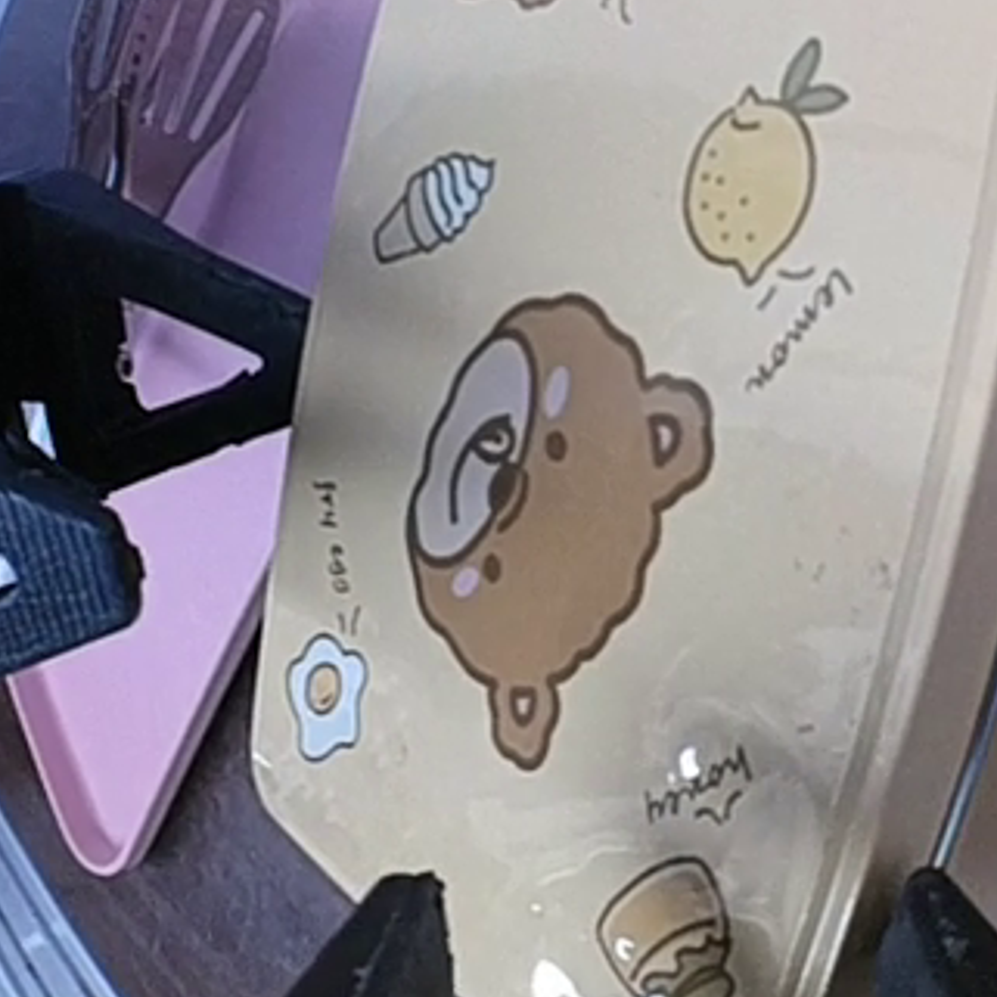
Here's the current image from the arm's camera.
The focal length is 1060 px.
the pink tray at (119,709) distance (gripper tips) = 260 mm
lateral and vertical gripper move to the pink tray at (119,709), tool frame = left 164 mm, then down 127 mm
